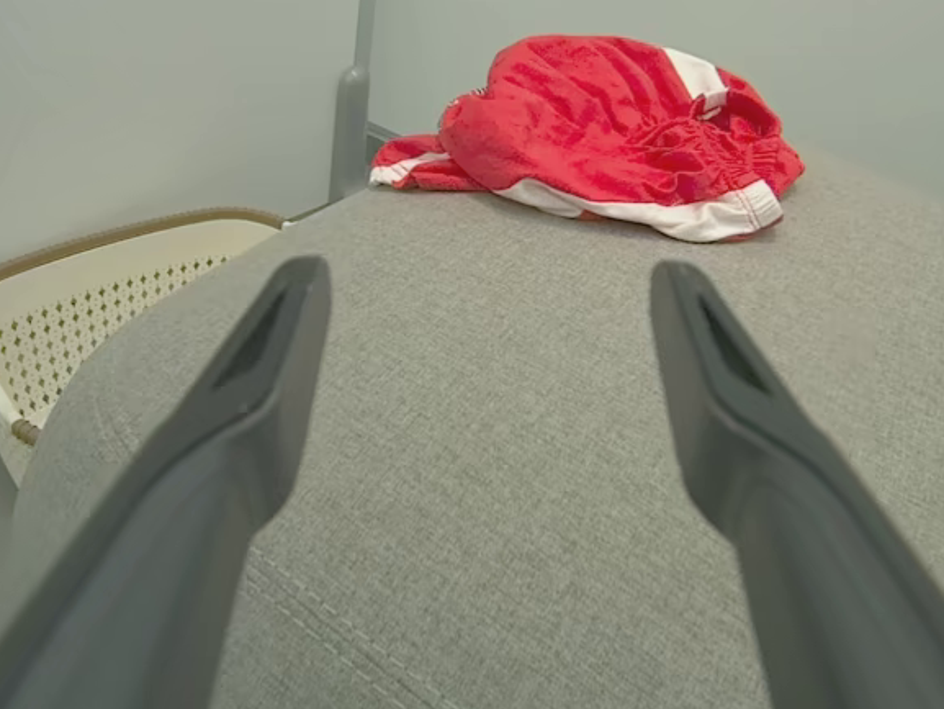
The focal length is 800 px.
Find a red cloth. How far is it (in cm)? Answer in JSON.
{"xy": [612, 126], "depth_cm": 49.2}
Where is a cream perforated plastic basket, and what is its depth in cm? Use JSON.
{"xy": [38, 307], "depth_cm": 67.7}
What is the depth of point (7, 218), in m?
0.641
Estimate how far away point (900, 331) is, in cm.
35.7
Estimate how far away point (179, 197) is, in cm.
77.0
